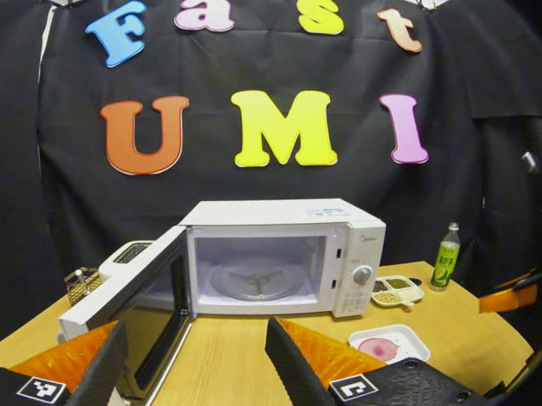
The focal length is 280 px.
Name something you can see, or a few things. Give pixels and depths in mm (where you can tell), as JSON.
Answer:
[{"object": "white plate", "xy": [390, 342], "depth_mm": 424}, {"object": "green bottle", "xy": [446, 256]}, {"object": "divided snack dish", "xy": [396, 291], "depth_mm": 612}, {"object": "toaster", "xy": [127, 254]}]

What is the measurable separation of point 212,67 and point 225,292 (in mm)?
780

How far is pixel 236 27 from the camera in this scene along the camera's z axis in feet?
2.539

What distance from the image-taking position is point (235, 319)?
51.9 centimetres

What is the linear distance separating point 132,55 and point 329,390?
104.7cm

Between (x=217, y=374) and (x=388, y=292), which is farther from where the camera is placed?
(x=388, y=292)

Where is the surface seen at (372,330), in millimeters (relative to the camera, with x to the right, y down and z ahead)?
(220, 276, 462)

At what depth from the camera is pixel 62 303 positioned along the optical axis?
0.469 m

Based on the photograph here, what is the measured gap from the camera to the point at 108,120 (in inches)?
28.90

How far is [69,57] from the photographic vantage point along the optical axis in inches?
25.69

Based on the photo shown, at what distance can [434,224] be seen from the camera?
3.018 feet

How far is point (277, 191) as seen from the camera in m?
0.866

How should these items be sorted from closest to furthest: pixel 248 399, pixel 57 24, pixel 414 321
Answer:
pixel 248 399, pixel 414 321, pixel 57 24

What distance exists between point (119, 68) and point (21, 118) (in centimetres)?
39.3

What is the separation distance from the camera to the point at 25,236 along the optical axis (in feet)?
1.945

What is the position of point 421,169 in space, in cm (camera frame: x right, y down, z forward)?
(57.0, -13.7, 89.1)

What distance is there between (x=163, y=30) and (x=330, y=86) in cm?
63.3

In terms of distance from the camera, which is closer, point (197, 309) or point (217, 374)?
point (217, 374)
